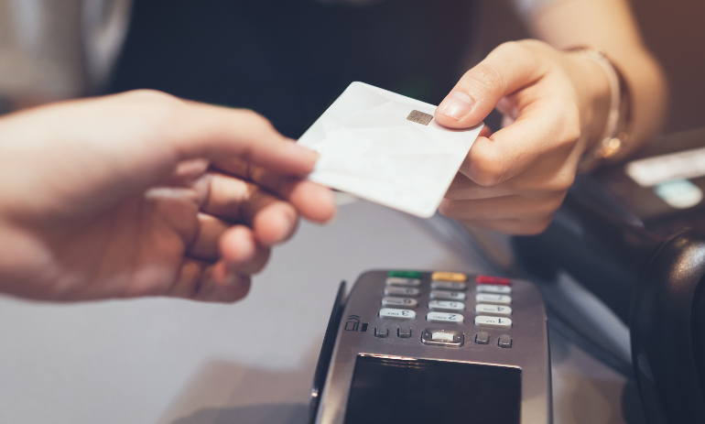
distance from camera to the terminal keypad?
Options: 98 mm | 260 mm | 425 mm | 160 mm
260 mm
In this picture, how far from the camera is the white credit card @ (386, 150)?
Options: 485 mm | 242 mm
242 mm
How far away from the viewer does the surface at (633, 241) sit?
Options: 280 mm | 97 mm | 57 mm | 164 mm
280 mm
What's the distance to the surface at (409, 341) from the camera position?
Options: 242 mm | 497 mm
242 mm
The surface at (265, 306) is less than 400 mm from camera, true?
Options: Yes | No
Yes
